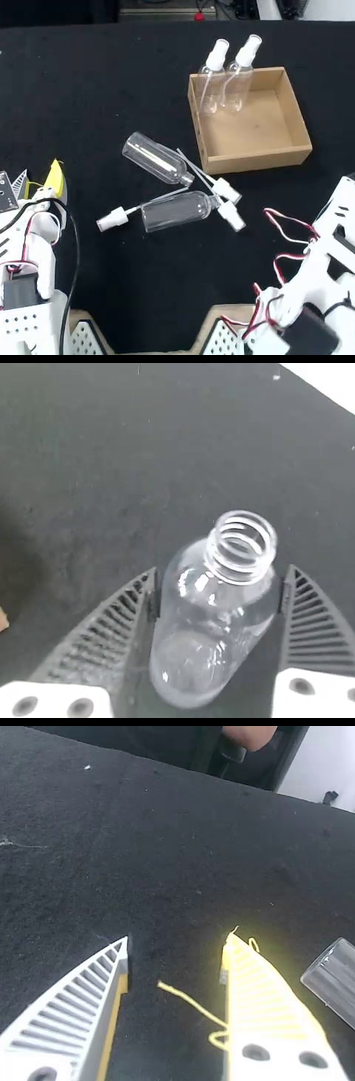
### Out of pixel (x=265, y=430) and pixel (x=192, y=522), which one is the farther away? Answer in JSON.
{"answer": "pixel (x=265, y=430)"}

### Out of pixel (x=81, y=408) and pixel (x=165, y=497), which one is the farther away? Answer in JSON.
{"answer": "pixel (x=81, y=408)"}

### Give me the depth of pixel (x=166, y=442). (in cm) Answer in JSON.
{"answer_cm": 29.2}

